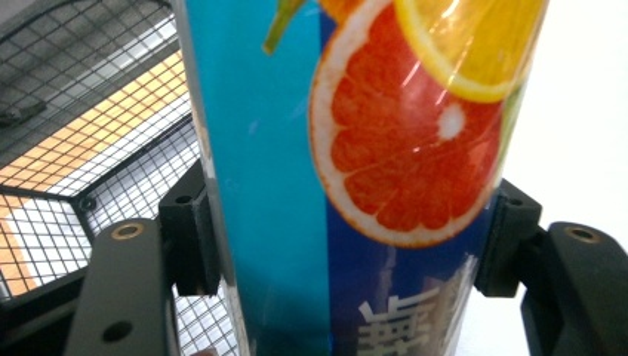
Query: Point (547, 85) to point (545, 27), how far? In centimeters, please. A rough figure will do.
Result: 6 cm
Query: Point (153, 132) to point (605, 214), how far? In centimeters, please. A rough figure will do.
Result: 43 cm
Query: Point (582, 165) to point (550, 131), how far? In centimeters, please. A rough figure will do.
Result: 4 cm
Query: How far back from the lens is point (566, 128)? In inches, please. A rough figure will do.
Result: 12 in
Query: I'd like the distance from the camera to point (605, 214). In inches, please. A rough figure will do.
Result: 11 in
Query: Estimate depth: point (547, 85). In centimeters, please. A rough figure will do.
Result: 31 cm
